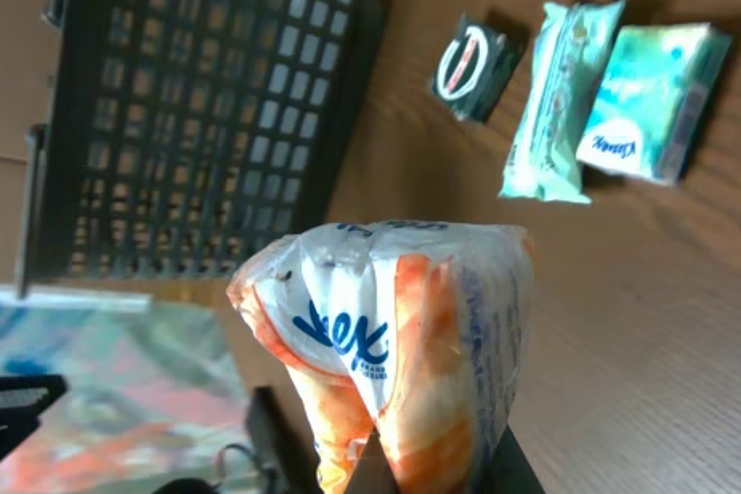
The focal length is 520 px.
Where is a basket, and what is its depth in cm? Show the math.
Location: (186, 153)
Opposite edges: (29, 139), (347, 139)
Span in the image = 347 − 29 = 318 px
Real span ≈ 28.0 cm
Depth = focal length × real span ÷ span in the image = 520 × 28.0 ÷ 318 = 45.8 cm
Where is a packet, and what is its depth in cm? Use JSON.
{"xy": [576, 36], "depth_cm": 28.5}
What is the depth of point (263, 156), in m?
0.525
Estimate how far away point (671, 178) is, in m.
0.261
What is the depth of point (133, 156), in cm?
45.6
